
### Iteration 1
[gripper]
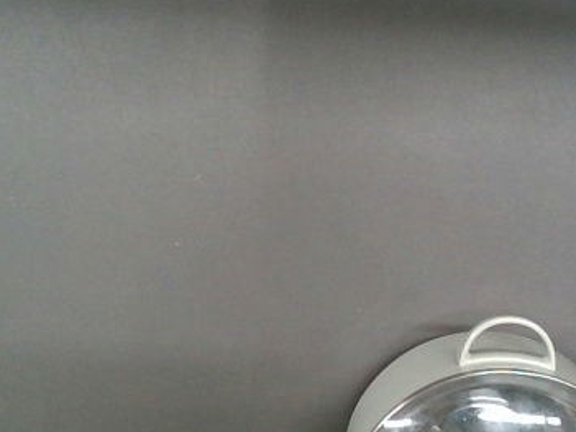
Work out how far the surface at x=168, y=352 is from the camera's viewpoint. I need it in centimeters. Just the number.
60.5
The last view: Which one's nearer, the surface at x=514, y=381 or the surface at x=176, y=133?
surface at x=514, y=381

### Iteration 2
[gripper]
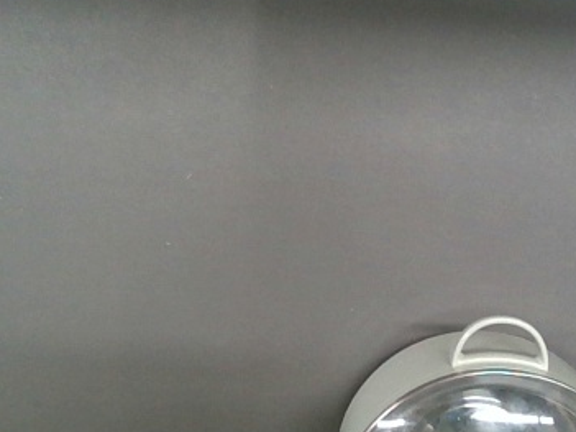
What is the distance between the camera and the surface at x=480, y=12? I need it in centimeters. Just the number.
55.7
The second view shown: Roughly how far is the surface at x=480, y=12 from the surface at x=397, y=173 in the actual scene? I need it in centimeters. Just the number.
15.7

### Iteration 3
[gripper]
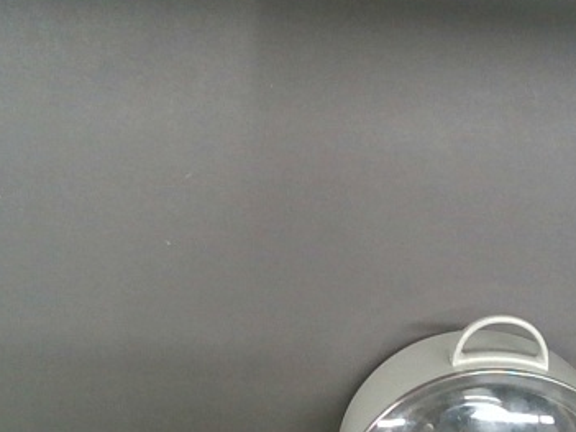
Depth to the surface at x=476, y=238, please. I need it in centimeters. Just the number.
56.2
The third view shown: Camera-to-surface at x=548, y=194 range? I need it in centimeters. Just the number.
55.4
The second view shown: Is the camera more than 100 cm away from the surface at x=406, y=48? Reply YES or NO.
NO
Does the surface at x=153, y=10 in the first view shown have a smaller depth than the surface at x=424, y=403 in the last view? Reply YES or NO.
NO
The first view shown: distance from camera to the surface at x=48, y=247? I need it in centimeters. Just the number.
61.7
